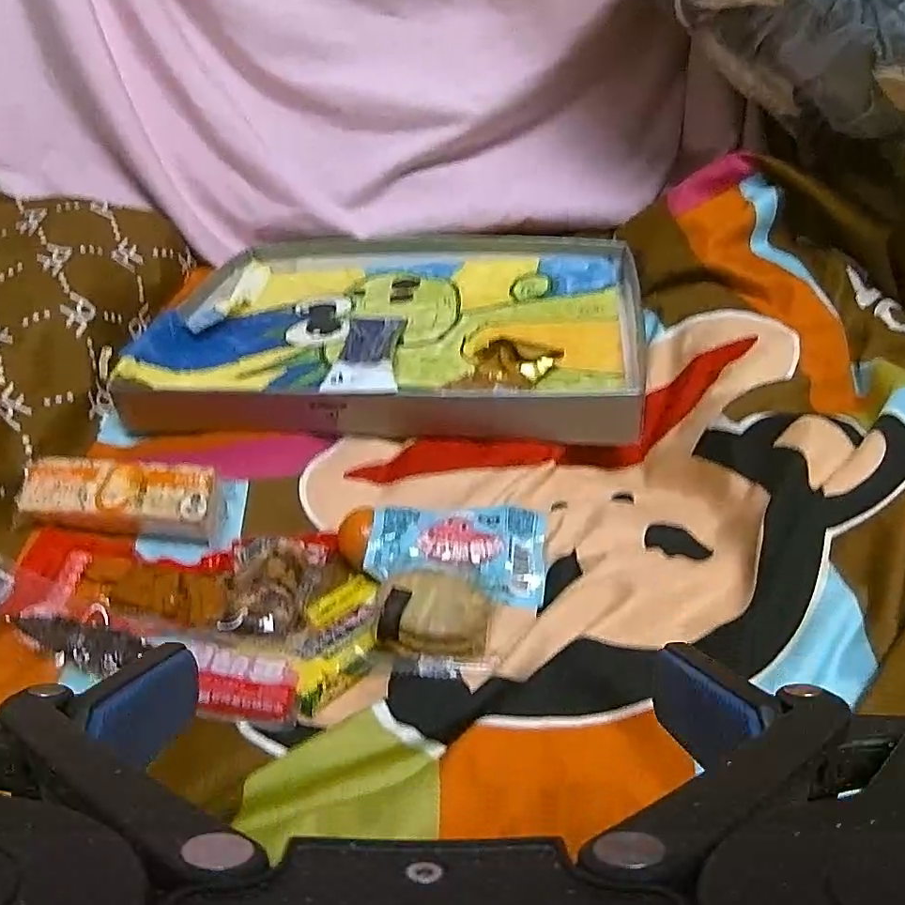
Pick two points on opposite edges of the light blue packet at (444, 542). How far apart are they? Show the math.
Real size ≈ 9.1 cm
Endpoints: (369, 527), (546, 563)
Size in pixels = √((546 − 369)² + (563 − 527)²) = 181 px
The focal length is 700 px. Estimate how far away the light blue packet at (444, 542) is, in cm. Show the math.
Distance from the camera = focal length × real size ÷ size in pixels = 700 × 9.1 ÷ 181 = 35.2 cm
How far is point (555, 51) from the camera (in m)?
0.595
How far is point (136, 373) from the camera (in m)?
0.466
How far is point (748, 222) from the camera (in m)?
0.477
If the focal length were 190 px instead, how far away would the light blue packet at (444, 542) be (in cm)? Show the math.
Distance from the camera = focal length × real size ÷ size in pixels = 190 × 9.1 ÷ 181 = 9.6 cm
